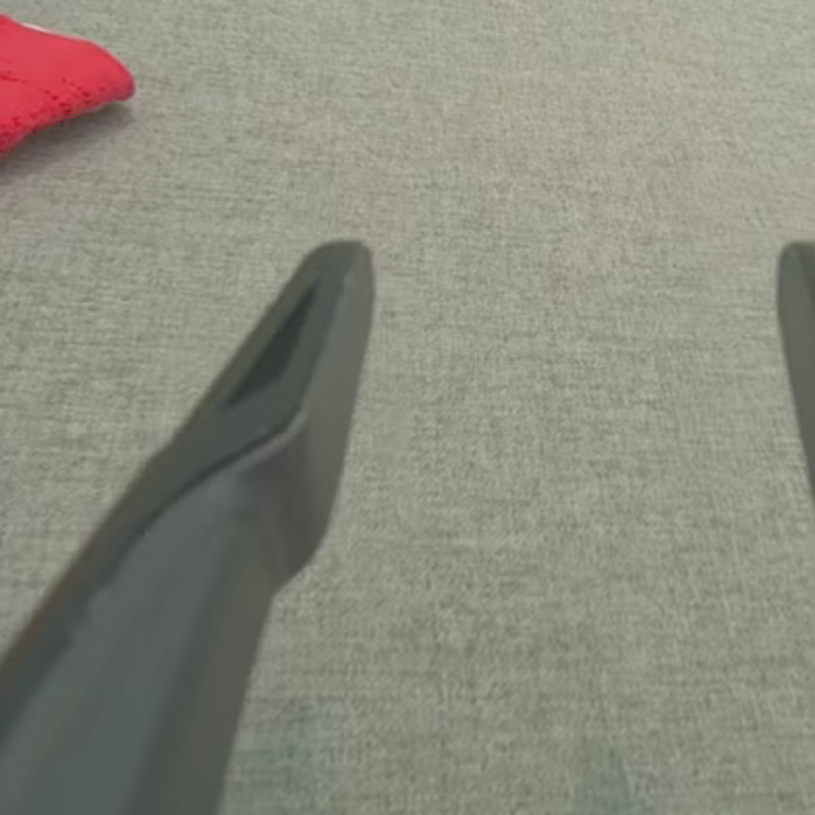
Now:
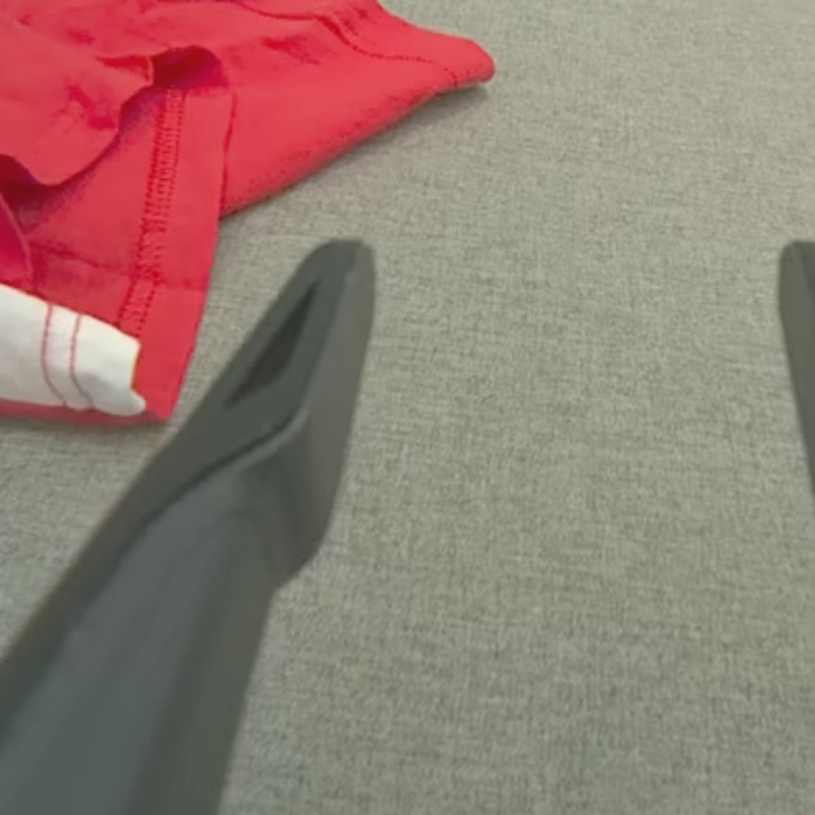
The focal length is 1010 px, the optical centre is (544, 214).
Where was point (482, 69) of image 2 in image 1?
[109, 84]
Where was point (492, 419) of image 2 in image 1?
hidden
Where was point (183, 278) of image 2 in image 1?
out of view
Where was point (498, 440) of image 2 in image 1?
hidden
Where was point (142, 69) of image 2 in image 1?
out of view
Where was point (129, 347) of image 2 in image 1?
out of view
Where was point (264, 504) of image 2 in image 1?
on the gripper
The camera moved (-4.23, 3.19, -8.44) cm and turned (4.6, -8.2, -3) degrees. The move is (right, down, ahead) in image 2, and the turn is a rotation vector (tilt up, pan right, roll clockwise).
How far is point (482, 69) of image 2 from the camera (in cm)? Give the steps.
Same point in image 1: (109, 84)
Lens distortion: small
Corrected for the turn = (109, 84) rotated by (-4.6, 8.2, 3) degrees = (279, 152)
Disparity in x = 279 - 482 = -203 px
Pixels from centre = 279 - 544 = -265 px
Depth = (focal length * move right - pixels from centre * move ahead) / disparity = (1010 * (-4.23) - (-265) * (-8.44)) / (-203) = (-4272.3 - 2236.6) / (-203) = -6508.9 / (-203) = 32.1 cm
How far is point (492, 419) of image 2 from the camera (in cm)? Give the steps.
Same point in image 1: hidden, so can't triangulate
Depth: about 23.0 cm
